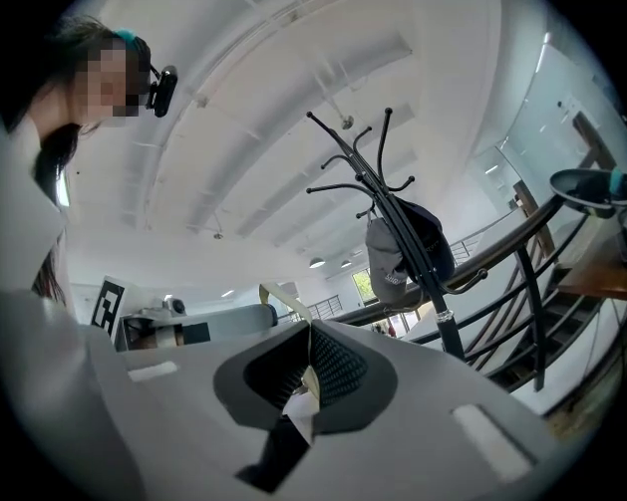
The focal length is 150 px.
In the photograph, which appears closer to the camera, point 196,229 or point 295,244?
point 196,229

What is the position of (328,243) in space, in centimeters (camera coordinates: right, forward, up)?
(56.2, 563.5, 26.3)

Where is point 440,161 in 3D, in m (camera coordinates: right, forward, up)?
(3.330, 2.905, 2.320)

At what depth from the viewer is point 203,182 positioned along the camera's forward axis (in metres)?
2.20

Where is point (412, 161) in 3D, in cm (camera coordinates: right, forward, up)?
(262.2, 322.6, 234.8)

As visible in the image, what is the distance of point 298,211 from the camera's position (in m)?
4.03

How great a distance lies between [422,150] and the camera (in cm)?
279.2

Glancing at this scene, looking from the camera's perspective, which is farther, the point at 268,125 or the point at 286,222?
the point at 286,222

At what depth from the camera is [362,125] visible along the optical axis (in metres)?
2.22

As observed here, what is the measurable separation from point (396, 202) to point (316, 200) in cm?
368.4

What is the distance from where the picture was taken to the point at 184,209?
2447 mm

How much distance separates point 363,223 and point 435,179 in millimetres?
2739

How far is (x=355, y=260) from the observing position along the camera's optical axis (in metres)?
6.25

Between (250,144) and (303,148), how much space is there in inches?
36.91

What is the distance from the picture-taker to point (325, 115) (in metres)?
1.90

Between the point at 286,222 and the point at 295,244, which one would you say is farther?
the point at 295,244

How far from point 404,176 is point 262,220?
4.09 meters

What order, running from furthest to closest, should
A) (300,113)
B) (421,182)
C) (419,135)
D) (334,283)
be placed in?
(334,283)
(421,182)
(419,135)
(300,113)

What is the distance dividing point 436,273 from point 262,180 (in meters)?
3.15

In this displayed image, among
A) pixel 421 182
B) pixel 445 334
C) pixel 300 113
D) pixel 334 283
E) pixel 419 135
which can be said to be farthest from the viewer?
pixel 334 283

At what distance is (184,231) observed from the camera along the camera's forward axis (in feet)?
9.61

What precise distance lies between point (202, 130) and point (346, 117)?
6.354 ft

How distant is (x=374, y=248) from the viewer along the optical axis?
1.400 feet
